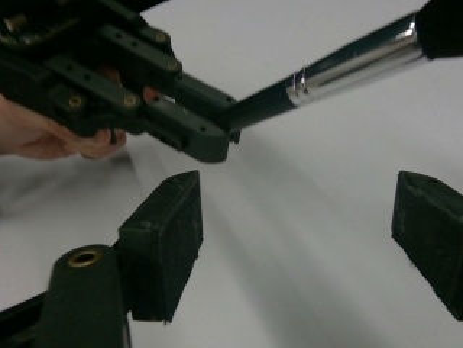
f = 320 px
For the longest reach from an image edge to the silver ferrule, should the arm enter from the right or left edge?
left

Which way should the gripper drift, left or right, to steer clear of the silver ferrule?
left

